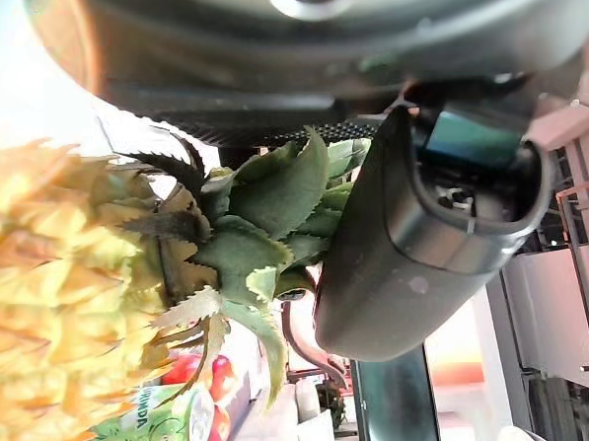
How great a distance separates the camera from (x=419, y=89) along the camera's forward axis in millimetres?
54

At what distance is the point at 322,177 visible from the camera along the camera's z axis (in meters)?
0.078

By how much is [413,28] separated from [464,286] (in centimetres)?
5.0

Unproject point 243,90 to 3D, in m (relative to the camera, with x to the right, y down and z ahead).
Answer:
(-0.009, -0.023, 0.055)

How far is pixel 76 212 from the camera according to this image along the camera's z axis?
0.090 m

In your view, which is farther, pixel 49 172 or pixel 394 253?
pixel 49 172

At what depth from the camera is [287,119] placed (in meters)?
0.064

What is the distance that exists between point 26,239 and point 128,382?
0.052m

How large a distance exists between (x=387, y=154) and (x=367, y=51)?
0.019 m

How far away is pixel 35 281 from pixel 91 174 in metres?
0.035

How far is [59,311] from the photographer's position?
0.277 feet

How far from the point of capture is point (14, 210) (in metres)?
0.083

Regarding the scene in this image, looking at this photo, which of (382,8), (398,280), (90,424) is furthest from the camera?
(90,424)

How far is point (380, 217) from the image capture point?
0.202 ft

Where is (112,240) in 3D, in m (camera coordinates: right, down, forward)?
(-0.054, 0.006, 0.091)

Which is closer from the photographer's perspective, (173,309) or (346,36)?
(346,36)

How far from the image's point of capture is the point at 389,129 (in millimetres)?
61

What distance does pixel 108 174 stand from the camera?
98 millimetres

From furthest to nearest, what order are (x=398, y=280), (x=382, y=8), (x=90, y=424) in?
(x=90, y=424), (x=398, y=280), (x=382, y=8)

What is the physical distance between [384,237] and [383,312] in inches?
0.99

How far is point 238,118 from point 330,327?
0.063 meters

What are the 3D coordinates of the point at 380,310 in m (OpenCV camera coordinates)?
(0.022, 0.023, 0.075)

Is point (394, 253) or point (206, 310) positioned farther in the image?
point (206, 310)
